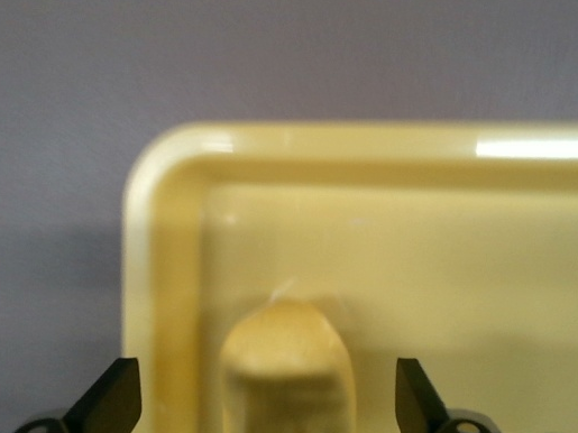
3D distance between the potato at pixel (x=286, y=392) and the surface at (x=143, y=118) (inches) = 6.0
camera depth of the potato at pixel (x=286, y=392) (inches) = 7.3
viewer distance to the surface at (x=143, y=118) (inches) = 9.0
